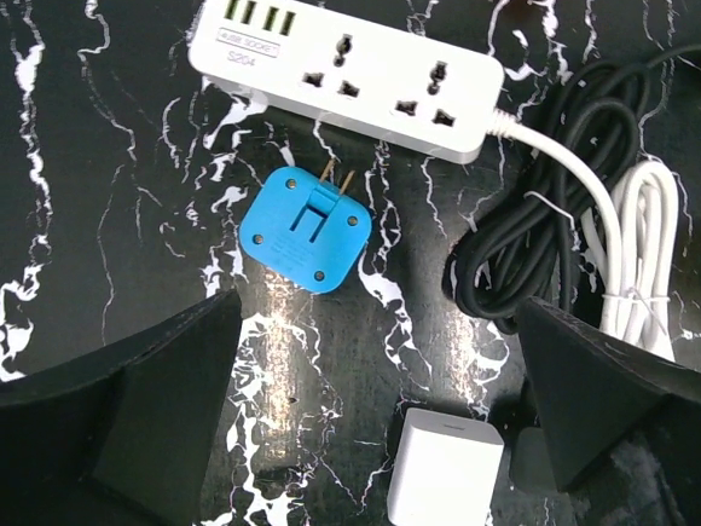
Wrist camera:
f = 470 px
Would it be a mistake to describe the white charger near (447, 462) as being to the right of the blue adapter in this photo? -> no
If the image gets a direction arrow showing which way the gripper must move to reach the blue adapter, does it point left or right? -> left
